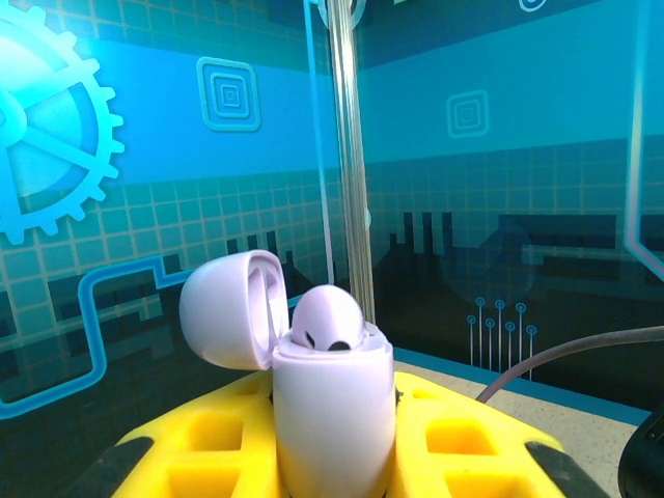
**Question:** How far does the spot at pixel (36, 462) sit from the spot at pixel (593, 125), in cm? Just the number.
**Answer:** 88.0

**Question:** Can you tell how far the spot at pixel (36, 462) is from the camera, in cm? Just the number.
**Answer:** 49.6

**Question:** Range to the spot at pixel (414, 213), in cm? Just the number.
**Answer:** 82.2

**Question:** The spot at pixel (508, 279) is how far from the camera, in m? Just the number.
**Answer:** 0.719

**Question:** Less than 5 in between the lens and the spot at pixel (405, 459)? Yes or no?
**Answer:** yes

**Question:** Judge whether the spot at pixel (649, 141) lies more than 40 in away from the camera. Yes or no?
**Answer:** no

